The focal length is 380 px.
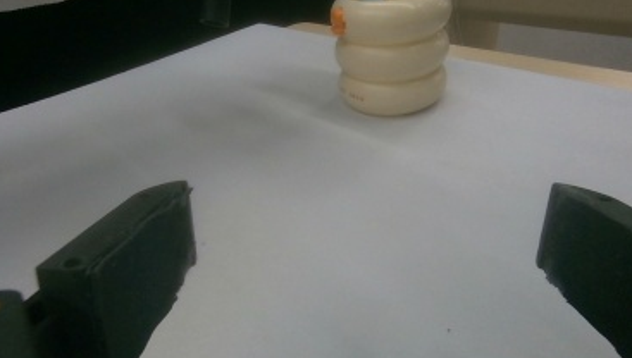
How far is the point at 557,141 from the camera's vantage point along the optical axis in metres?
0.277

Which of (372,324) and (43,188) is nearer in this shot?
(372,324)

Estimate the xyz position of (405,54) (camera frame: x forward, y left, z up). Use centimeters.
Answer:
(30.2, -7.4, 10.2)

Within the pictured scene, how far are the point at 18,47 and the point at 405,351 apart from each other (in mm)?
658

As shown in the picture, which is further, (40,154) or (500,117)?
(40,154)

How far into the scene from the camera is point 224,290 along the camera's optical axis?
0.696 feet

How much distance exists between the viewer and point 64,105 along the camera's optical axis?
1.509 ft

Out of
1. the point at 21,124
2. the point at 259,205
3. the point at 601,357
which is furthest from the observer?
the point at 21,124

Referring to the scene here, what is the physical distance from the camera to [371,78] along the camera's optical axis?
320 mm

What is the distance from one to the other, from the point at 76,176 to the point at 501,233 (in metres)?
0.337

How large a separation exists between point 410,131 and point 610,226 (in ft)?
0.837

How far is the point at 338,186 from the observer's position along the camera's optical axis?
0.890ft

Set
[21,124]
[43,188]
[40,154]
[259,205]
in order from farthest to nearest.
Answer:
[21,124] > [40,154] > [43,188] > [259,205]

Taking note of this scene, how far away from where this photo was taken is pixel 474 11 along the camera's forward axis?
1557mm

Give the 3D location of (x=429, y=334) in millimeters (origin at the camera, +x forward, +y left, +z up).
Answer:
(174, -53, -73)

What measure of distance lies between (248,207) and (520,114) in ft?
0.794

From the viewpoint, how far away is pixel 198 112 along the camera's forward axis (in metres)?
0.400

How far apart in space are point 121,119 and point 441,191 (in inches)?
13.49

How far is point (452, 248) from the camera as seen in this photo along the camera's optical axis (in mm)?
212

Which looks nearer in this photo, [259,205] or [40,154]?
[259,205]

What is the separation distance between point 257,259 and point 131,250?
0.166 metres

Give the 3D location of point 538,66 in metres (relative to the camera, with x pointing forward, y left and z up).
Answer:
(0.431, -0.265, 0.135)

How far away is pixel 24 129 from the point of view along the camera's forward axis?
0.415 m
